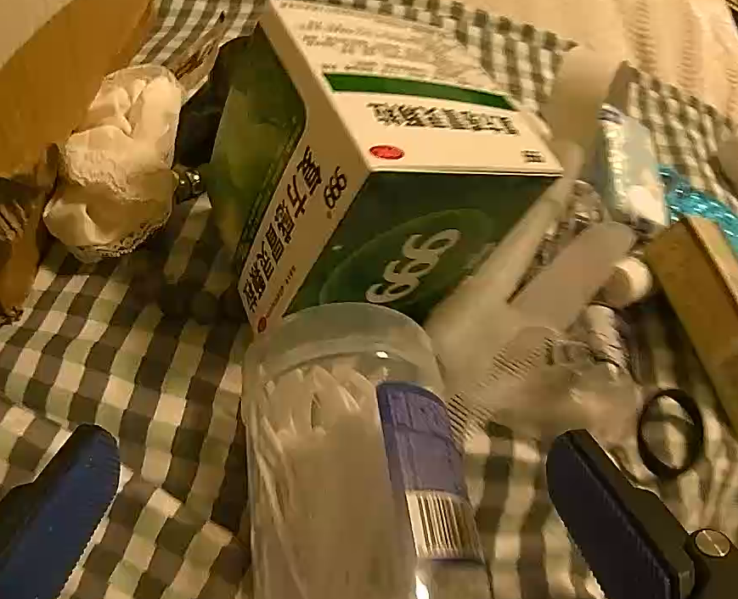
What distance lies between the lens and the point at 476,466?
0.566 ft

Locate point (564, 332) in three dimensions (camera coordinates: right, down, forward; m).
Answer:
(0.073, 0.012, 0.185)

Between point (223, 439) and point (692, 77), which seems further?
point (692, 77)

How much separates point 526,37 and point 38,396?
1.216 ft

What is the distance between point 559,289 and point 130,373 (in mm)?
162

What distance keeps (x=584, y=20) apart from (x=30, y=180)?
0.434 meters

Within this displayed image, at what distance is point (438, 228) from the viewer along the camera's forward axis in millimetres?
143

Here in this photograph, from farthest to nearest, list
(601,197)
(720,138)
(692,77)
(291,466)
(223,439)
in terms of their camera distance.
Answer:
(692,77)
(720,138)
(601,197)
(223,439)
(291,466)

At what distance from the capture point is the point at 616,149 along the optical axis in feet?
0.821

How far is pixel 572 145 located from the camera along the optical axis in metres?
0.237

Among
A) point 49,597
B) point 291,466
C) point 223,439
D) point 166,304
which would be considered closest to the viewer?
point 49,597

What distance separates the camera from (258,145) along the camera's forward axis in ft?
0.486

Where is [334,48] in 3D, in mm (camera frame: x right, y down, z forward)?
(-9, -68, 129)

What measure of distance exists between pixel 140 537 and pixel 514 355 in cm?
14.5

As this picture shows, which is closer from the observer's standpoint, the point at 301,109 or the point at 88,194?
the point at 301,109

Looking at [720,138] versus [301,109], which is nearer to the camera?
[301,109]

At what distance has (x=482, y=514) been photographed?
16.5cm

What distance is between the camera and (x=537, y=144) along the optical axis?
149 millimetres

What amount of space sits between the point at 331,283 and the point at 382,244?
1.9 centimetres

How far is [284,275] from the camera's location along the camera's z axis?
14.6 cm

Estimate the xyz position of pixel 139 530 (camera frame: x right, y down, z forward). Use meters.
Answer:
(-0.066, 0.069, 0.132)

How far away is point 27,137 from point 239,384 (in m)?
0.109

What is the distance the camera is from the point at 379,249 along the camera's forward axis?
13.9cm
